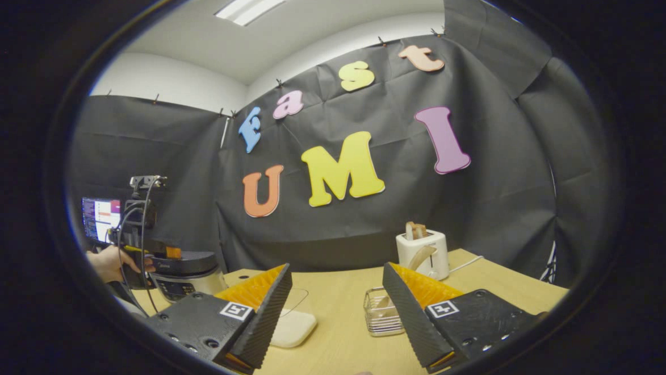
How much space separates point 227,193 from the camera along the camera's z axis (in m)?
1.126

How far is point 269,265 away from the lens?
3.040ft

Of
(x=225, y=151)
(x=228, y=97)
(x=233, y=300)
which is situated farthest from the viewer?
(x=228, y=97)

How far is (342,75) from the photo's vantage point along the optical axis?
920 millimetres

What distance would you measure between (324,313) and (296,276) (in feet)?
1.411

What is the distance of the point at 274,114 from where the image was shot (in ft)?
3.654

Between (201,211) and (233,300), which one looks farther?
(201,211)

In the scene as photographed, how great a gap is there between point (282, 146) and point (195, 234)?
890mm

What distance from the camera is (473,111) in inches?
21.79

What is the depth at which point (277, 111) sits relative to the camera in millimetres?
1108

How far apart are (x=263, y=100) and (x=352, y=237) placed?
126.8 centimetres

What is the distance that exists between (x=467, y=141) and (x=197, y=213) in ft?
5.146

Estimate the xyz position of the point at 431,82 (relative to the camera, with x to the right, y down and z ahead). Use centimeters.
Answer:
(45.3, -56.2, 65.3)

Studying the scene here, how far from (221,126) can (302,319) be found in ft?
5.449

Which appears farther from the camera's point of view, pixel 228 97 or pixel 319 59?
pixel 228 97

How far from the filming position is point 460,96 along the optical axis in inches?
22.67

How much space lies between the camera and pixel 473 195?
0.564 meters

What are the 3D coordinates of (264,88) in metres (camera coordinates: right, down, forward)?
(-0.883, -1.483, 2.006)

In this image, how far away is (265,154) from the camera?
107.2 centimetres

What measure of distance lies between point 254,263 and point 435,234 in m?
1.006

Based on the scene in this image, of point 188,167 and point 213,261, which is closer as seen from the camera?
point 213,261

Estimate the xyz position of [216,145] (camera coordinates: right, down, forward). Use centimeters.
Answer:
(-94.0, -40.0, 126.5)

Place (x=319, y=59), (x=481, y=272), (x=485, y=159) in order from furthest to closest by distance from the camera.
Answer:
(x=319, y=59) > (x=485, y=159) > (x=481, y=272)
